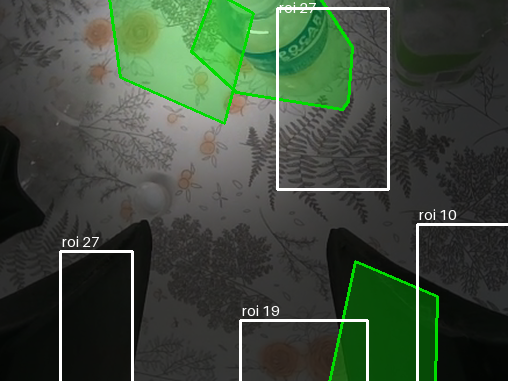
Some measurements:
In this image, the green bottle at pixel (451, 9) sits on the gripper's right.
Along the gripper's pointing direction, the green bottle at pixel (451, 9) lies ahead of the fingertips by 12.1 cm.
